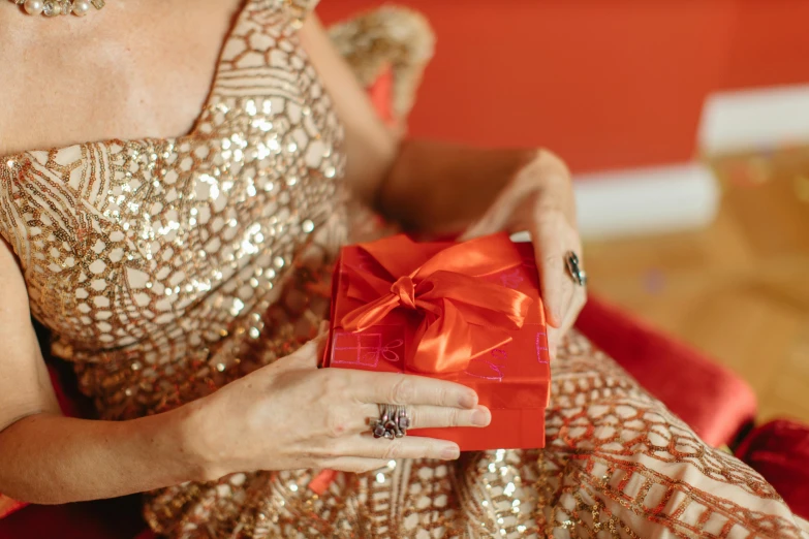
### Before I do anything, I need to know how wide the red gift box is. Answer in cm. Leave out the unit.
13.0

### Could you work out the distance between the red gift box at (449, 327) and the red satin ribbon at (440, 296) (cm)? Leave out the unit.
2.7

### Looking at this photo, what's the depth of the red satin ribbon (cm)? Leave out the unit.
59.9

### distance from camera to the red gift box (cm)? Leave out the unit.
58.0

